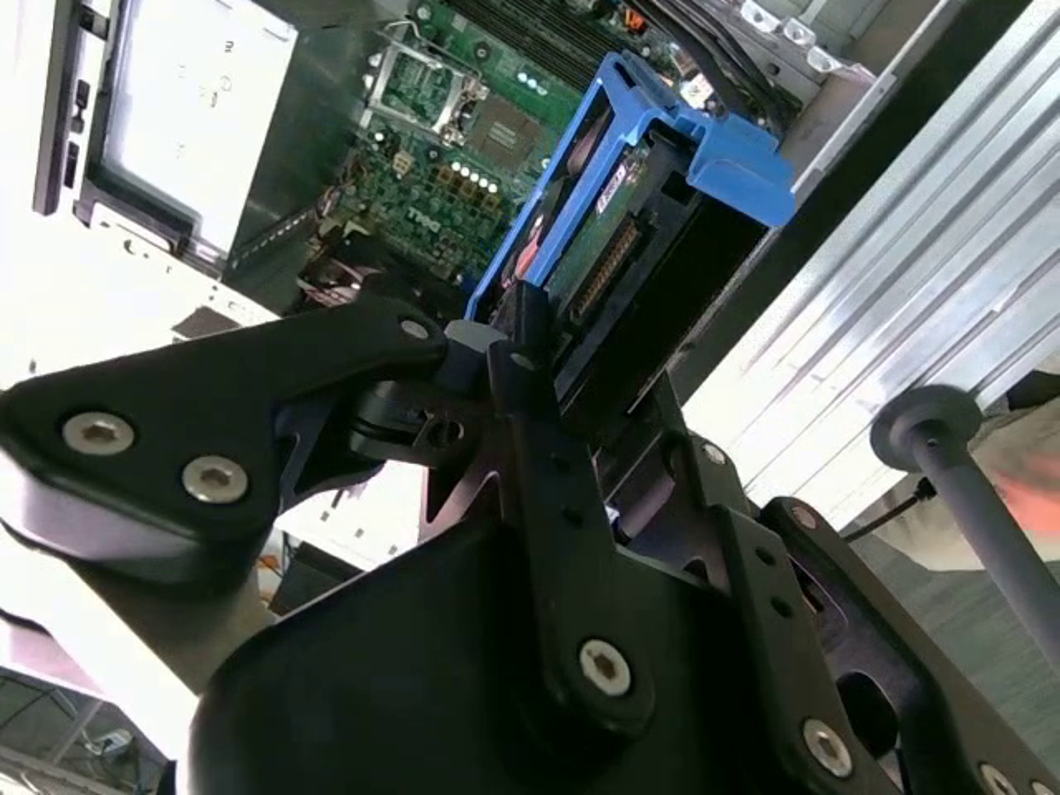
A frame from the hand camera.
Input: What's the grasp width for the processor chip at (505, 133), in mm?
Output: Approx. 42mm.
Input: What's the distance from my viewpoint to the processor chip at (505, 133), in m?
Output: Approx. 0.444m.
